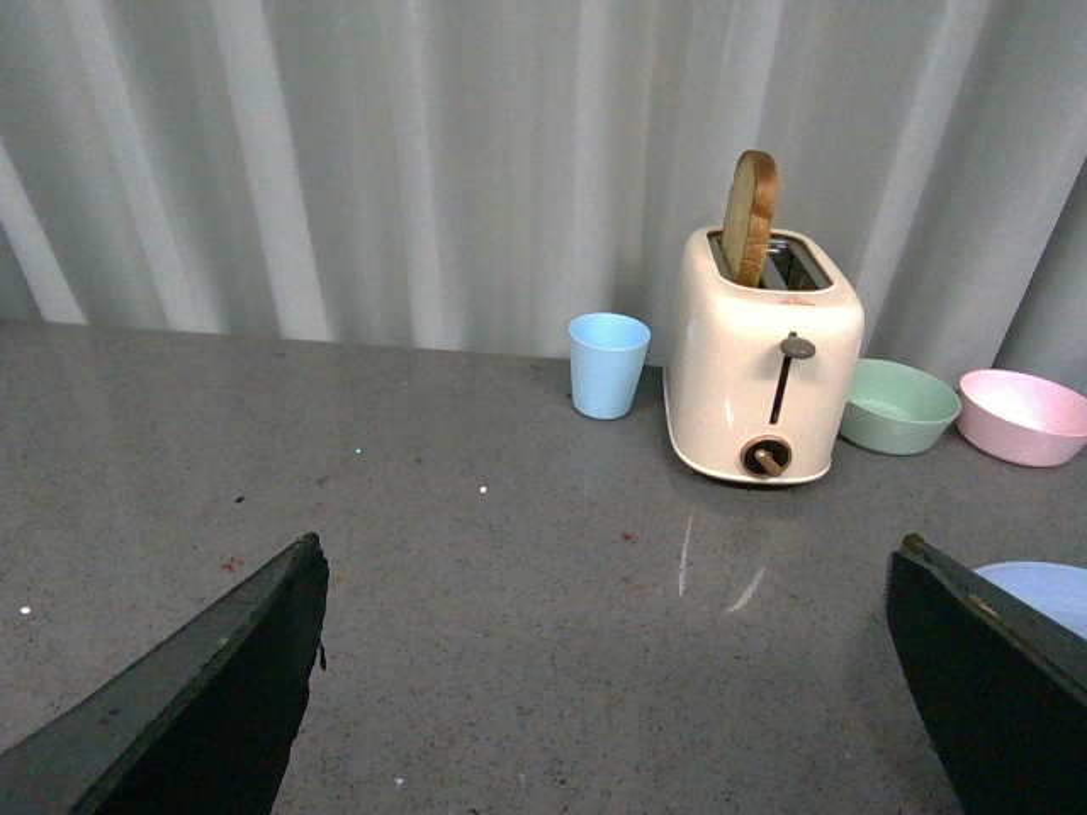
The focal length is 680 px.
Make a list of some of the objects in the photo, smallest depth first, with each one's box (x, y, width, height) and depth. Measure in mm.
light blue plate: [977, 562, 110, 76]; 443 mm
cream toaster: [664, 229, 201, 257]; 507 mm
bread slice: [722, 149, 56, 138]; 537 mm
light blue cup: [569, 312, 82, 107]; 610 mm
pink bowl: [958, 370, 129, 97]; 680 mm
green bowl: [839, 358, 122, 97]; 699 mm

